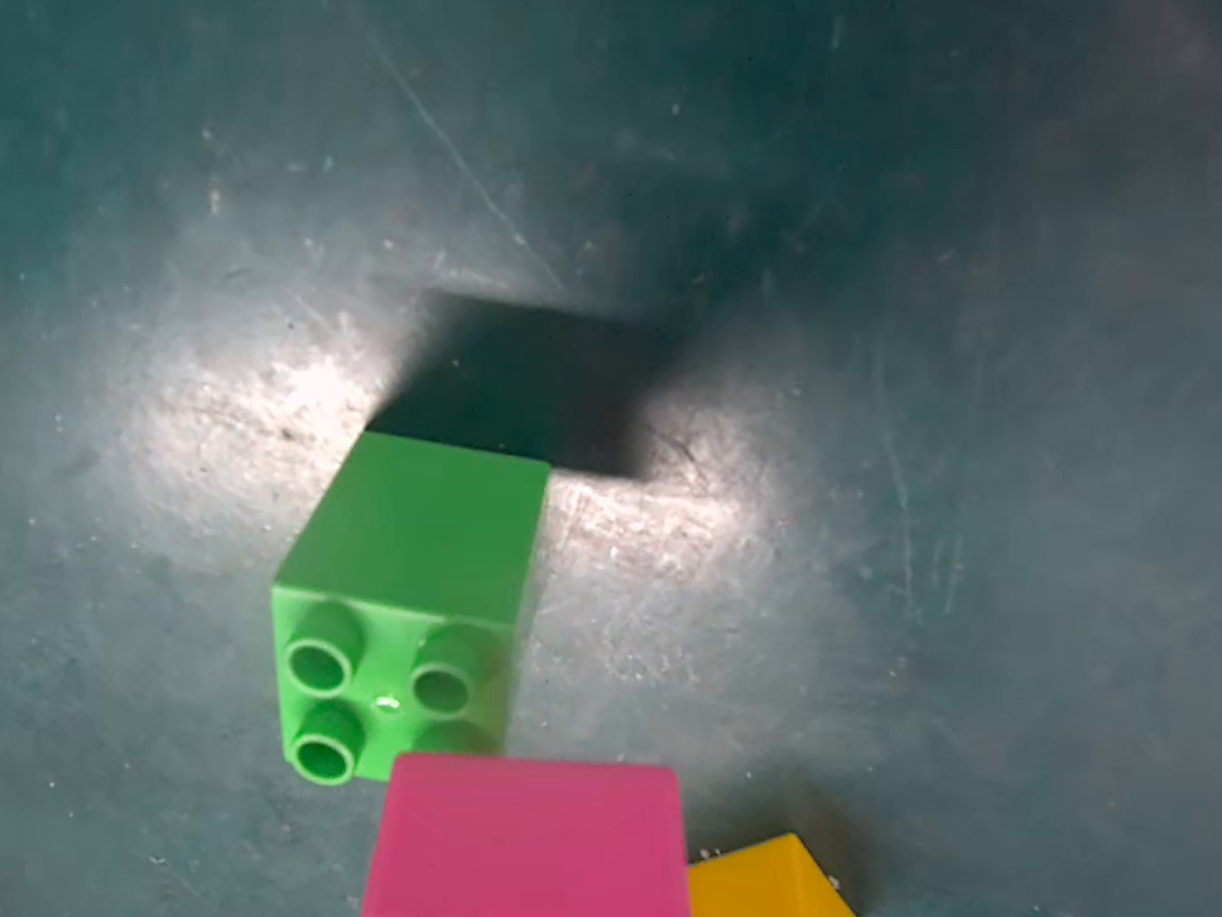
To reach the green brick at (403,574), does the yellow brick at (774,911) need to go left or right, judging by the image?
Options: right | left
left
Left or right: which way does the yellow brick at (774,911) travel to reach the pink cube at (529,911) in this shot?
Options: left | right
left
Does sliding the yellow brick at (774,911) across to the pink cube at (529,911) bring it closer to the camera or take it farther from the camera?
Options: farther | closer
closer
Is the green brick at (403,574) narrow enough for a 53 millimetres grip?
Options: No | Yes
Yes
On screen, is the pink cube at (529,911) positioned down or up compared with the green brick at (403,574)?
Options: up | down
down
